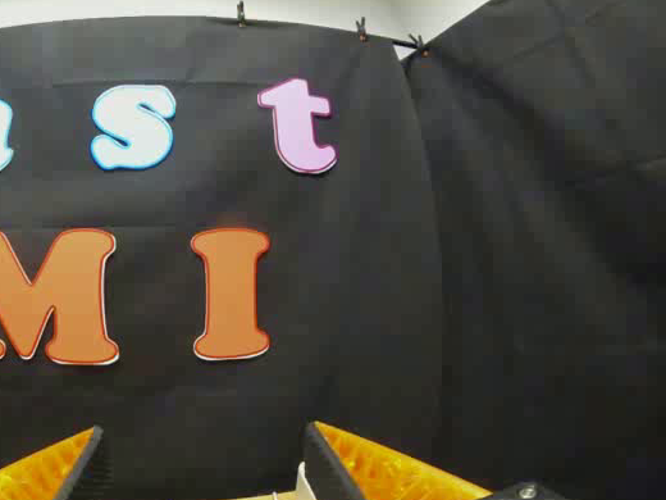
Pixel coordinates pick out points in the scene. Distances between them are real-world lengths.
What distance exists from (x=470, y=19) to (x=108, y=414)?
1486mm

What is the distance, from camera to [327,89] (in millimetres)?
1041

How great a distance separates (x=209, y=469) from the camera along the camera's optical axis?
754mm

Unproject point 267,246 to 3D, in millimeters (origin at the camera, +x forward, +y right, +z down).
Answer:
(881, -143, -8)

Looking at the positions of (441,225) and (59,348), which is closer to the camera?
(59,348)

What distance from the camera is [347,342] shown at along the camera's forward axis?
931 mm

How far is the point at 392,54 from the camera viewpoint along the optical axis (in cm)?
118.5

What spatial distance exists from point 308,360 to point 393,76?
3.128 ft

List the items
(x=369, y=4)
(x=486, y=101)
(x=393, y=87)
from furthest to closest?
(x=369, y=4), (x=393, y=87), (x=486, y=101)

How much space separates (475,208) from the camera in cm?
101.1

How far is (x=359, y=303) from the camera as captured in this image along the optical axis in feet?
3.15

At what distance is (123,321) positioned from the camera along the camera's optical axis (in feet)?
2.36

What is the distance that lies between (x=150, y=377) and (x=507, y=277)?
0.84m

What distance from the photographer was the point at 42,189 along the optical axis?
2.227 ft

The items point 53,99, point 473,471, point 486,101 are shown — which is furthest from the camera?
point 486,101

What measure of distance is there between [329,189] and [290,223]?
149mm

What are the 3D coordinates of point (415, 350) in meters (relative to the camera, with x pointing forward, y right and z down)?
(1.005, 0.224, 0.281)

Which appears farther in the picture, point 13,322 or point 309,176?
point 309,176

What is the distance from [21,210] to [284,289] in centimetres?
60.3

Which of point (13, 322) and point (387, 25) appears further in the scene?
point (387, 25)

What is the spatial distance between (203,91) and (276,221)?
1.308 ft

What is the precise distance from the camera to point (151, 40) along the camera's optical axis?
2.787 ft

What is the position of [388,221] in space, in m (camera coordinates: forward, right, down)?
(1.033, 0.145, -0.081)
